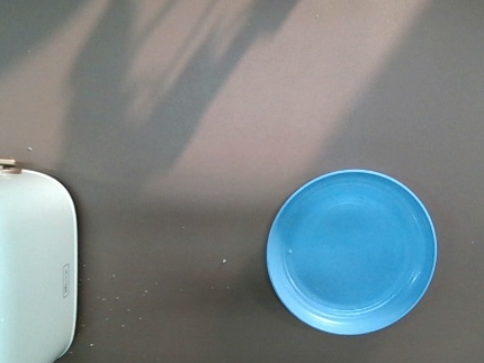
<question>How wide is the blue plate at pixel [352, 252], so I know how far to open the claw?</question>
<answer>approximately 20.2cm</answer>
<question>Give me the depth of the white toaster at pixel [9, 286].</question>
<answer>approximately 37.8cm</answer>
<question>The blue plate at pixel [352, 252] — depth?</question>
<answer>approximately 52.8cm</answer>
